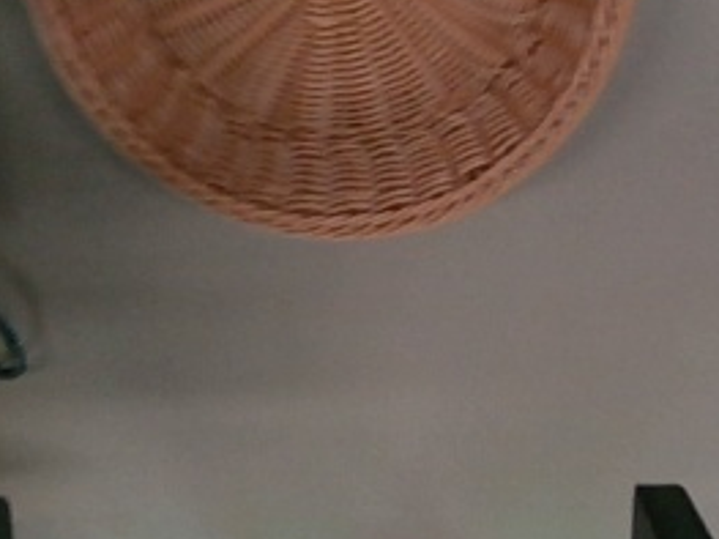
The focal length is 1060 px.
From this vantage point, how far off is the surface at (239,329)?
663 mm
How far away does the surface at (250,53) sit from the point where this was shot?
561 mm
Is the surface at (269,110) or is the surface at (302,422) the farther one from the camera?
the surface at (302,422)
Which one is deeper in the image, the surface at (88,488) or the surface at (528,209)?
the surface at (88,488)
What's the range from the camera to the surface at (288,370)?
675 mm
